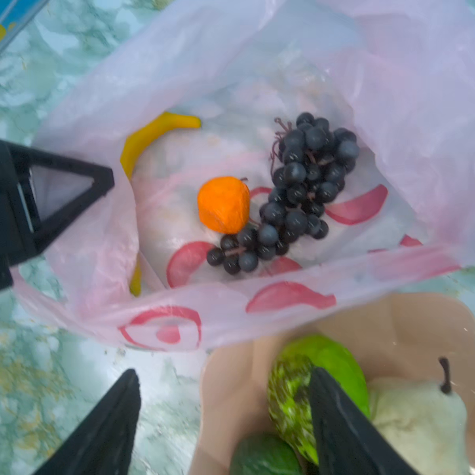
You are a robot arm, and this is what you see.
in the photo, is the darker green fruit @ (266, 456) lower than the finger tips Yes.
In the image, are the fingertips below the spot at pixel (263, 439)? No.
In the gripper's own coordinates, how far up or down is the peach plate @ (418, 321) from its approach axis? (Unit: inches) The gripper's vertical error to the peach plate @ (418, 321), expressed in its own frame, is 2.3 inches down.
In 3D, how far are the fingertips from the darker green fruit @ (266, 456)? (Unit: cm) Roughly 12.8 centimeters.
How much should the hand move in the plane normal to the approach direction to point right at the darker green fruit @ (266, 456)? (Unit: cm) Move 3.2 centimeters to the right and 11.8 centimeters down.
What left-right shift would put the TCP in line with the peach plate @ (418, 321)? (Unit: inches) 6.0 inches to the right or so.
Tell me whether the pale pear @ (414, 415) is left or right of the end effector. Should be right.
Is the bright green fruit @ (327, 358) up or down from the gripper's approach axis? To aim directly at the bright green fruit @ (327, 358), the end effector must shift, in its own frame, down.
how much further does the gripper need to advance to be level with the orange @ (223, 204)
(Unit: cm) I'd say 15.2 centimeters.
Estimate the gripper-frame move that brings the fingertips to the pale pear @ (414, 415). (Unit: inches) In the tool frame, the offset from the fingertips to the pale pear @ (414, 415) is 4.8 inches to the right, 3.3 inches down and 1.6 inches forward.
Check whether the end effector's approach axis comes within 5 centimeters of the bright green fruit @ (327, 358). No
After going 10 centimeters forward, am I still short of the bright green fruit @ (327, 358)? No
